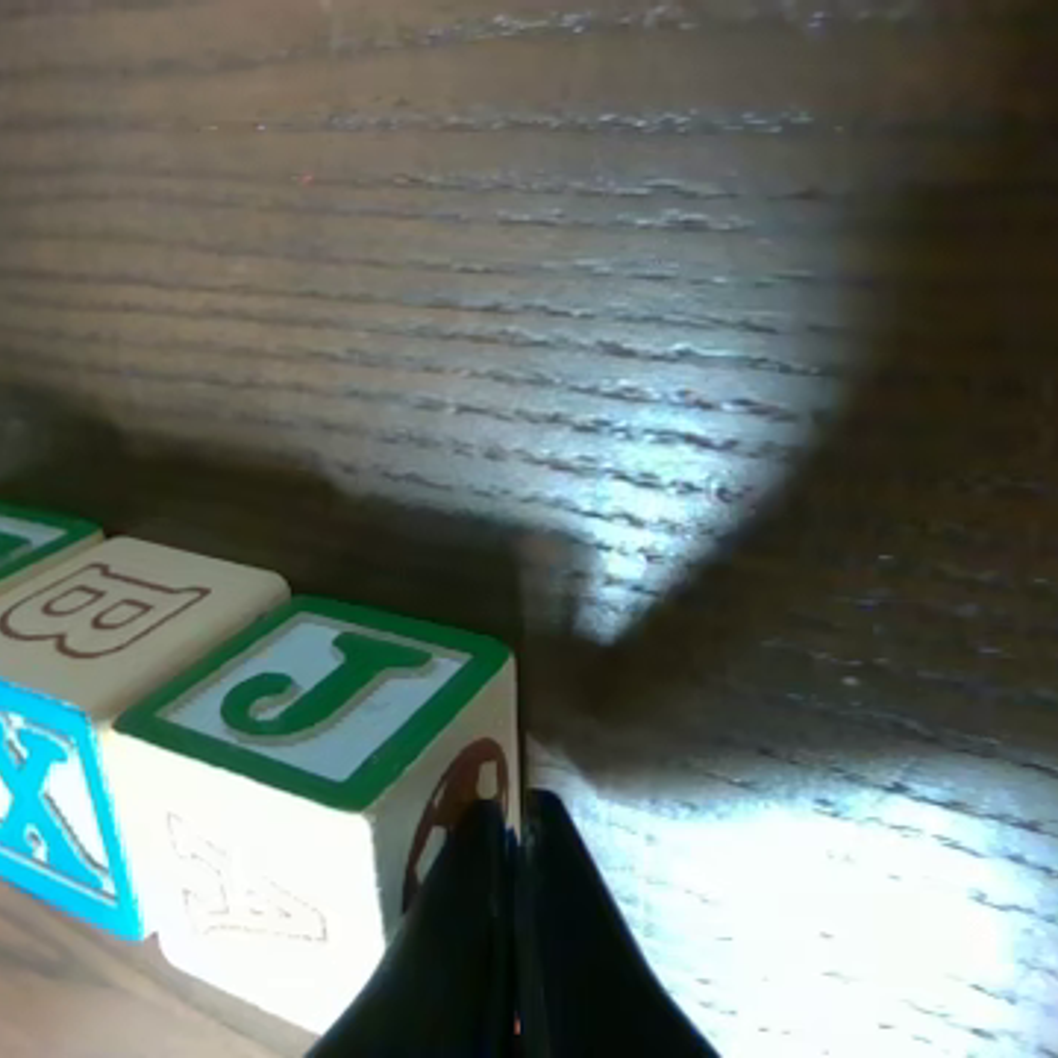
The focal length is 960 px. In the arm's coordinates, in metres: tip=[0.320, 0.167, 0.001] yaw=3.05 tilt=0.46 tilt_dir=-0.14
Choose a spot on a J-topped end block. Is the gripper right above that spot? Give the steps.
J-topped end block: at (298, 771)
Where the gripper would land: (548, 793)
Gap right in the image: about -0.014 m
Gap up in the image: about 0.016 m
Image right, in the arm's axes = (cos(yaw), sin(yaw)) = (cos(3.05), sin(3.05)) = (-0.996, 0.091)
Image up, in the arm's axes = (-sin(yaw), cos(yaw)) = (-0.091, -0.996)
Move = gap right * image right + gap up * image up = -0.014 * (-0.996, 0.091) + 0.016 * (-0.091, -0.996) = (0.012, -0.017) m
New position = tip + move = (0.320, 0.167) + (0.012, -0.017) = (0.332, 0.150) m
Length of the move = sqrt(0.012^2 + (-0.017)^2) = 0.021 m
Lined up (within 0.02 m)? 0.021 >= 0.02, so no
